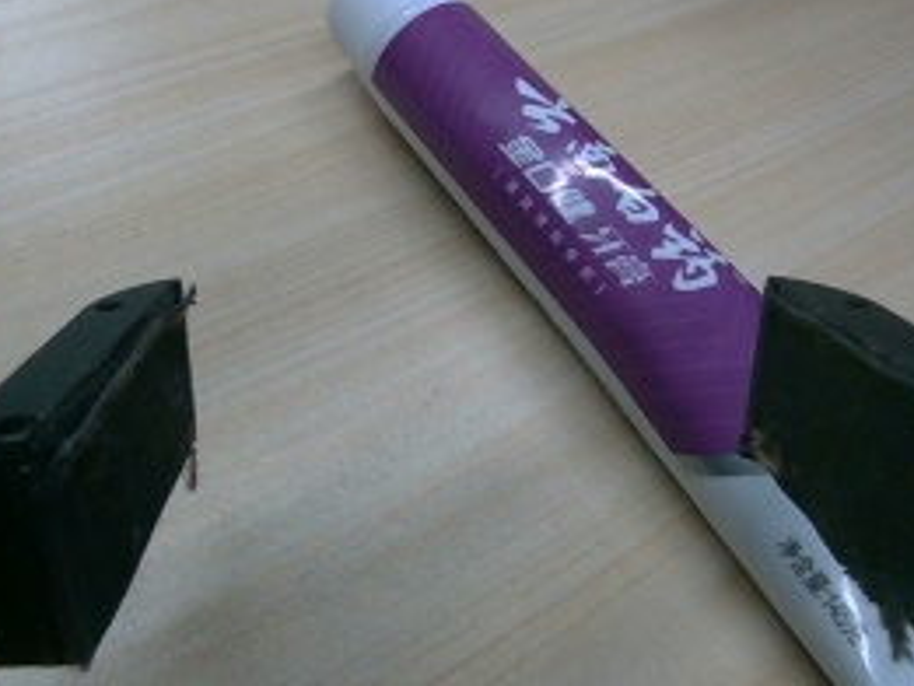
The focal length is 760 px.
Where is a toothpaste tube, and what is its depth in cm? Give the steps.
Pixel: (646, 299)
Opposite edges: (615, 398), (748, 283)
Size in pixels = sqrt((748 - 615)^2 + (398 - 283)^2) = 176 px
Physical size ≈ 3.1 cm
Distance = focal length * physical size / size in pixels = 760 * 3.1 / 176 = 13.4 cm
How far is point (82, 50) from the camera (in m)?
0.184
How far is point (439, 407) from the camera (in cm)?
14.1
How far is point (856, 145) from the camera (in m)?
0.197
